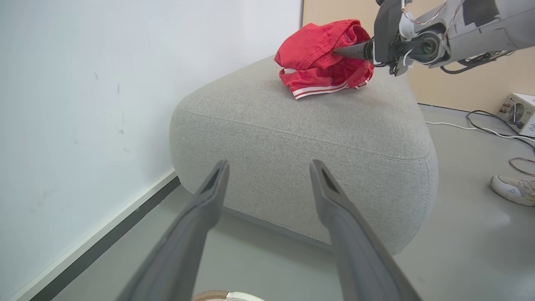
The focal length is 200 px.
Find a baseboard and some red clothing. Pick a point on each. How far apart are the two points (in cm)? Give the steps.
Baseboard: at (51, 273), depth ≈ 36.5 cm
Red clothing: at (318, 72), depth ≈ 36.7 cm
Difference in the image plane ≈ 64.7 cm
Depth difference = 36.7 − 36.5 = 0.2 cm
Total distance = √(difference in the image plane² + depth difference²) = √(64.7² + 0.2²) = 64.7 cm
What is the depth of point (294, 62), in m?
0.374
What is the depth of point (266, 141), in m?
0.362
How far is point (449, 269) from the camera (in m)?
0.460
